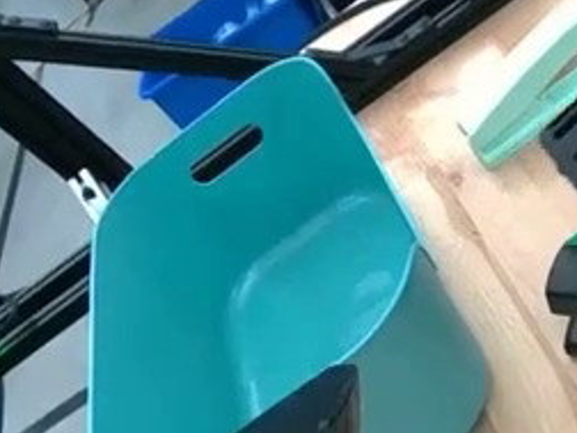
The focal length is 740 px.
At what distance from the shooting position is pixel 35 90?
0.606 metres

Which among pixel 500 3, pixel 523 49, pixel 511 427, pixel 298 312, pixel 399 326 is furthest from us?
pixel 500 3

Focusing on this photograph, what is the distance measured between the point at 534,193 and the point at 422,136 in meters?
0.134

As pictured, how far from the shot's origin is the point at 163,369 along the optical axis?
0.456 metres

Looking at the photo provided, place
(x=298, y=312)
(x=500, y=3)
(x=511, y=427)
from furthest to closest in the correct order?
(x=500, y=3) > (x=298, y=312) > (x=511, y=427)

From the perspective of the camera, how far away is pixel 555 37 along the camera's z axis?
461 millimetres

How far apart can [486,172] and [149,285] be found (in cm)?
23.8

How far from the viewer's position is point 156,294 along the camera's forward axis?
508 millimetres

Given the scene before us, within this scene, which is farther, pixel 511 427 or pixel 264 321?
pixel 264 321

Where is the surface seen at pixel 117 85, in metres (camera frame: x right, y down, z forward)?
(-0.739, -0.577, 3.531)

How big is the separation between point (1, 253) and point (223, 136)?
120.67 inches

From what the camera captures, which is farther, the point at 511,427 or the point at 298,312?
the point at 298,312

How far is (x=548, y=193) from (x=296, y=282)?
0.197 meters

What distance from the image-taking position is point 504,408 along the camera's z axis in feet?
1.221

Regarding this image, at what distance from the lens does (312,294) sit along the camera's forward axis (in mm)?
531

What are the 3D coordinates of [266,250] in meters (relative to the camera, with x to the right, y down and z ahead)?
(-0.014, 0.027, 0.580)

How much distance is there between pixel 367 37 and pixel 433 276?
0.392 meters

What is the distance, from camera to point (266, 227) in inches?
22.54

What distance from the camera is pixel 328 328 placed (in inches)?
19.64

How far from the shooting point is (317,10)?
2.341m

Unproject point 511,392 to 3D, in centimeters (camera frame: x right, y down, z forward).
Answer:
(11.8, 9.3, 37.5)

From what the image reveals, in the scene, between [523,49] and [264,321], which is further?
[264,321]

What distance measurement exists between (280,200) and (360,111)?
0.437ft
